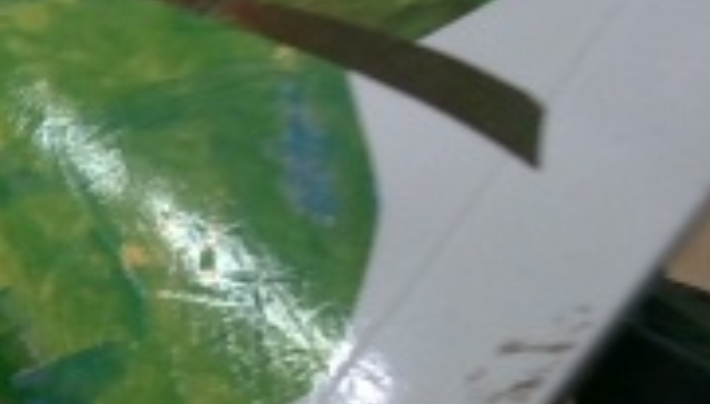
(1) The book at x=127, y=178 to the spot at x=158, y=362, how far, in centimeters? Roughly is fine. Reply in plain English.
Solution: A straight line from the book at x=127, y=178 to the spot at x=158, y=362 would be 2 centimeters long.
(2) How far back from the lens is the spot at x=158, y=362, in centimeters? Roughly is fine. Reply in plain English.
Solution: Relative to the camera, the spot at x=158, y=362 sits at a depth of 8 centimeters.
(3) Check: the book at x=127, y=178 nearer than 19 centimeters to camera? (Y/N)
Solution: Y
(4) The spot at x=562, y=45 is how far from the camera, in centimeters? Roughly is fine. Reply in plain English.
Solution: The spot at x=562, y=45 has a depth from the camera of 8 centimeters.
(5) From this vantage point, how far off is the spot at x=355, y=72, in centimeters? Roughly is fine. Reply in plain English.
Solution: Looking through the camera, the spot at x=355, y=72 is about 8 centimeters away.
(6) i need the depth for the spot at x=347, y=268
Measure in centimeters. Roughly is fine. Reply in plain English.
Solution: From the lens, the spot at x=347, y=268 is about 8 centimeters away.
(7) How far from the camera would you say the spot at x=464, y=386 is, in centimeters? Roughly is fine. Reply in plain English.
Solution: The camera sees the spot at x=464, y=386 at a depth of 7 centimeters.
